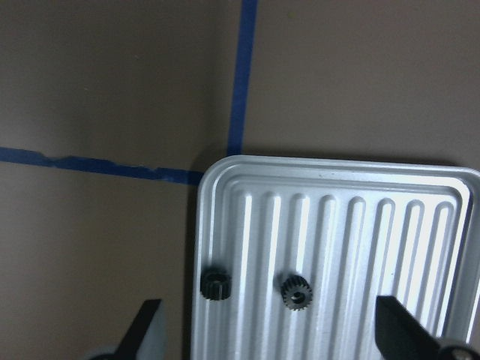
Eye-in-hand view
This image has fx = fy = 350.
Query: Find the true width of the small black bearing gear at (295, 289). Use meters.
Result: about 0.021m
Query: I want to know how far the small black bearing gear at (295, 289) is from the camera. Use meters.
Result: about 0.241m
